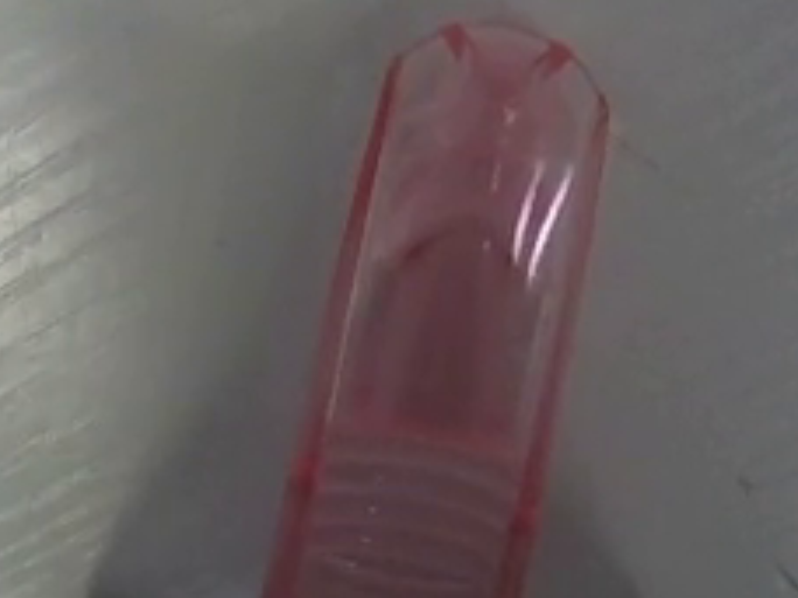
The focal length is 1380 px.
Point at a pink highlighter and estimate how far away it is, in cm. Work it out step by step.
Location: (418, 484)
Opposite edges: (309, 414), (545, 465)
Span in pixels = √((545 - 309)² + (465 - 414)²) = 241 px
Physical span ≈ 2.3 cm
Depth = focal length · physical span / span in pixels = 1380 · 2.3 / 241 = 13.2 cm
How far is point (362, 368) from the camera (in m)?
0.127
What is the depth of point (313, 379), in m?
0.133
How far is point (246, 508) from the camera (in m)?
0.144
